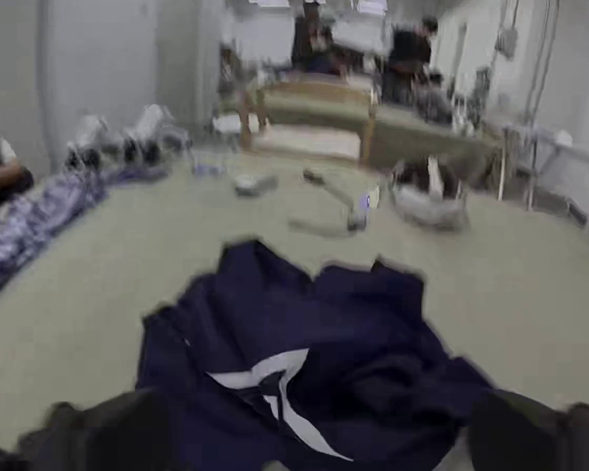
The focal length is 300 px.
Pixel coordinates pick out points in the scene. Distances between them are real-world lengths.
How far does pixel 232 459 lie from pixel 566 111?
4199 millimetres

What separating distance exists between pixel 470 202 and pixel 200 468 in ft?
3.03

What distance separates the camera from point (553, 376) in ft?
0.97

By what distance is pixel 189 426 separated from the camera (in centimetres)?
23.2

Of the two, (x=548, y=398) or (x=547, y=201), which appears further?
(x=547, y=201)

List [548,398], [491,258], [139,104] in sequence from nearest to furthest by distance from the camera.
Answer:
[548,398] < [491,258] < [139,104]

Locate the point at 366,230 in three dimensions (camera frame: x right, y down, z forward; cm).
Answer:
(14.8, -1.2, 60.5)

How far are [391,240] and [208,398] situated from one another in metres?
0.45

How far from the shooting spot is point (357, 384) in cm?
22.9

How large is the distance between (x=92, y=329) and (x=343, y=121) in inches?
71.75

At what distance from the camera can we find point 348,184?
806mm

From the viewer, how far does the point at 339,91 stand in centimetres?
139.2

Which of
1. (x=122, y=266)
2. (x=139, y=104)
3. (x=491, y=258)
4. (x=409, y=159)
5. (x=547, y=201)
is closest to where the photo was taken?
(x=122, y=266)

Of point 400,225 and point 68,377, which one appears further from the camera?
point 400,225

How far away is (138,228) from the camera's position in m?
0.56

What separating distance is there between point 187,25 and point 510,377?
145.43 inches

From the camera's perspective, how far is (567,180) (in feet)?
7.53

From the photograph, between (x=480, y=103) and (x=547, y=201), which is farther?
(x=480, y=103)

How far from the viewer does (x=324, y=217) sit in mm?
638

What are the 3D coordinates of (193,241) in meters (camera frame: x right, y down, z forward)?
(-0.183, 0.010, 0.529)

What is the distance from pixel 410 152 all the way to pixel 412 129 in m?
0.15

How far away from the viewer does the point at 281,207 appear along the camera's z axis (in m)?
0.66

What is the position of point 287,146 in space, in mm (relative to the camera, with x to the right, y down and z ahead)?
(-31, -362, 1180)
